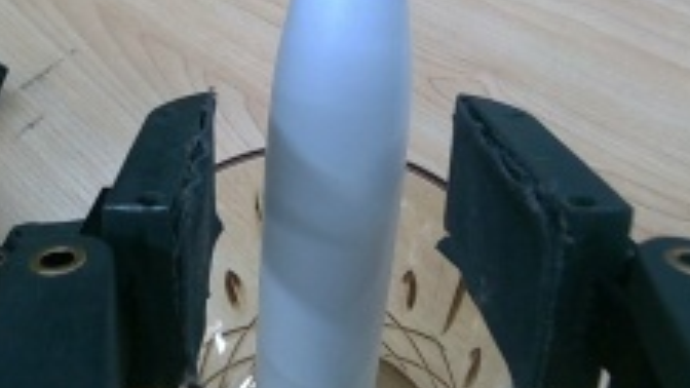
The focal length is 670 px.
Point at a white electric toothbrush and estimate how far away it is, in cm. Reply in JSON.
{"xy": [337, 115], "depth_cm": 8.6}
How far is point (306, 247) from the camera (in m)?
0.094
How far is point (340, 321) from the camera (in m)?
0.099
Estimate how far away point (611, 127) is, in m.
0.245
